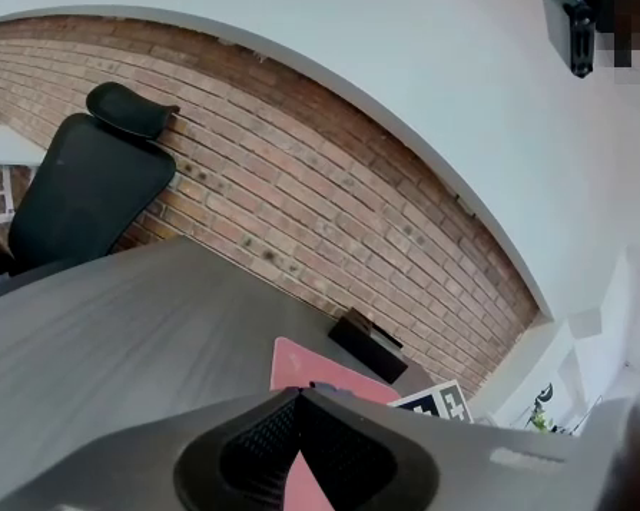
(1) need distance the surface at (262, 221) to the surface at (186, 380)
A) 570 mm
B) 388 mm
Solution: A) 570 mm
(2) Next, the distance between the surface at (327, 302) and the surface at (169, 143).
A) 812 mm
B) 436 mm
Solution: A) 812 mm
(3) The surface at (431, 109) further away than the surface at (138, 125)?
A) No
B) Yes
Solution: B) Yes
